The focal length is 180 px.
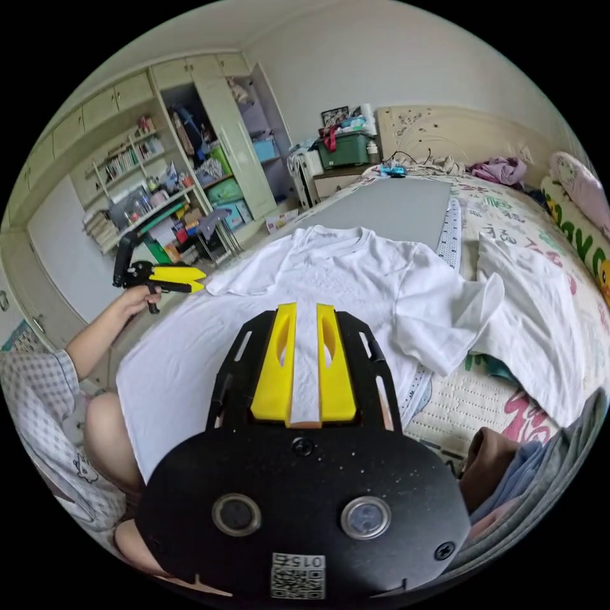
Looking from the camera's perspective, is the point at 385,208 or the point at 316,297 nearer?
the point at 316,297

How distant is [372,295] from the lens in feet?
0.948

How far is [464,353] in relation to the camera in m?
0.168

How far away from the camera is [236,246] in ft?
6.509

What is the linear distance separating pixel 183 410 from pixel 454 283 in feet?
1.638

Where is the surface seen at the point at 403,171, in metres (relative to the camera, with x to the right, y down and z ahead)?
(0.674, -0.963, 0.926)

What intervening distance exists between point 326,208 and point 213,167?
5.910 feet

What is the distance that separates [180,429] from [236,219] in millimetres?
2358

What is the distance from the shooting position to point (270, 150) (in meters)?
1.843

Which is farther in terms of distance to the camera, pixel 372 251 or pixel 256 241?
pixel 256 241

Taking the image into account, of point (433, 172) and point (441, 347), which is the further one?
point (433, 172)

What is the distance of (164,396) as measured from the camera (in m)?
0.246

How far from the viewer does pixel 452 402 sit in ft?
0.497

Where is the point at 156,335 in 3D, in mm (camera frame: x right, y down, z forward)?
(-403, 67, 382)

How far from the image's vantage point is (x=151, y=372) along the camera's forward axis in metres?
0.295

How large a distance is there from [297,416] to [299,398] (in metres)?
0.023

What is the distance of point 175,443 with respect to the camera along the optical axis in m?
0.186

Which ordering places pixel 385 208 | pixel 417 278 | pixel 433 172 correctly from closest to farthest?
1. pixel 417 278
2. pixel 385 208
3. pixel 433 172

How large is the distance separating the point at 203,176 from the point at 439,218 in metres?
2.221

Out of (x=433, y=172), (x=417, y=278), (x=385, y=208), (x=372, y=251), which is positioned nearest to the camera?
(x=417, y=278)

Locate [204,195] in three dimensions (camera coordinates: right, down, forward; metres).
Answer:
(-1.104, -1.242, 1.537)

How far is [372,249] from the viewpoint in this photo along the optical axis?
381 millimetres

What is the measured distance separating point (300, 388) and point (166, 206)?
2.318m
